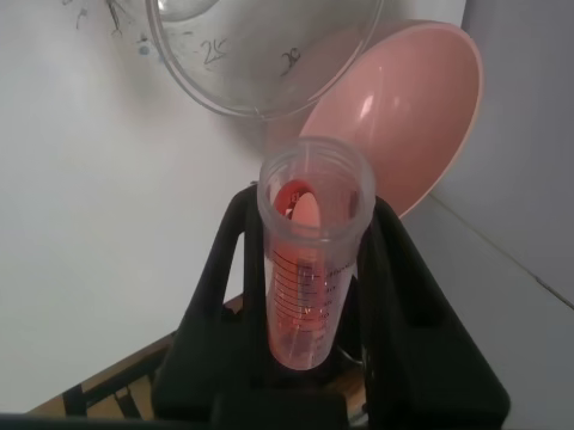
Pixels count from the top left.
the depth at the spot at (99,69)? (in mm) Its depth is about 195 millimetres.
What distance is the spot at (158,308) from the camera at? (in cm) About 33.4 centimetres.
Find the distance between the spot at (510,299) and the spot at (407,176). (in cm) 22.2 centimetres
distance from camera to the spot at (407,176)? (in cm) Somewhere near 30.3 centimetres.
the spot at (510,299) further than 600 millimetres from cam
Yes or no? no
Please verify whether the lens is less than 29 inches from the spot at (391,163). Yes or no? yes
